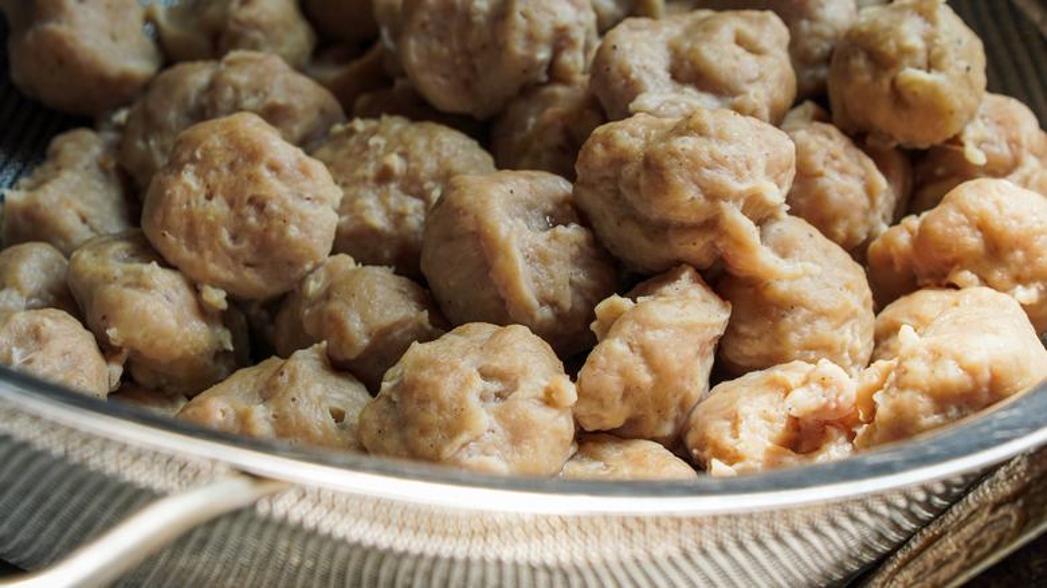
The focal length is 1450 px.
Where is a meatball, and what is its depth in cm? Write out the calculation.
Location: (687, 189)
Opposite edges: (575, 184), (784, 198)
Apparent size = √((784 - 575)² + (198 - 184)²) = 209 px
True size ≈ 3.4 cm
Distance = focal length · true size / apparent size = 1450 · 3.4 / 209 = 23.6 cm
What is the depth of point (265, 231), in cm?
25.0
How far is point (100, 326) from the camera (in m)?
0.25
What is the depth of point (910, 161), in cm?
28.5
